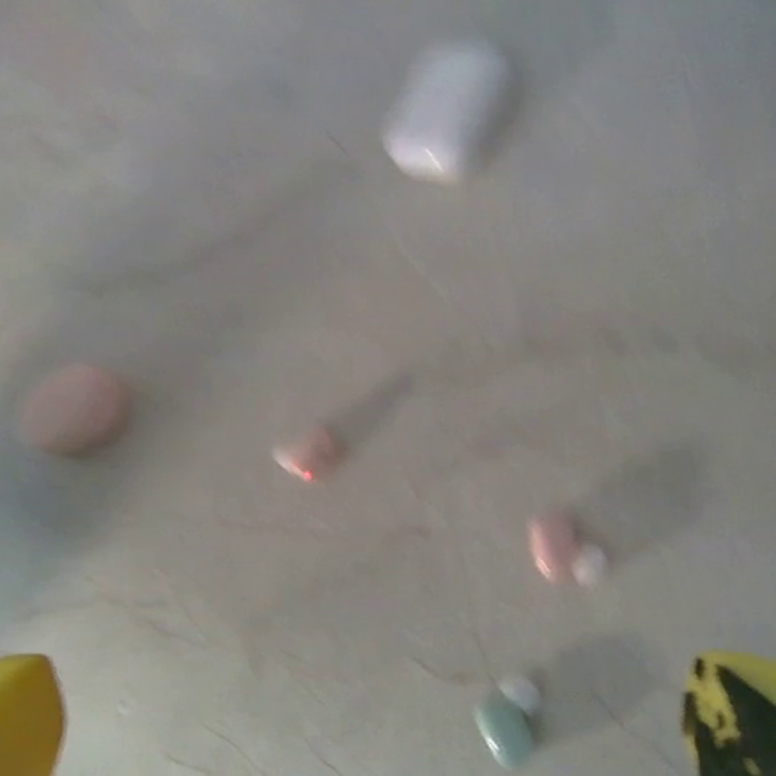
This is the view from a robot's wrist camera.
**If the mint earbud located at (507, 725) were knocked straight sideways toward the farther of the photo's left and right edges, which edge would it head for, left or right?**
left

**Between the pink case located at (71, 408) and the image centre, which has the smaller pixel x-coordinate, the object or the centre?**
the object

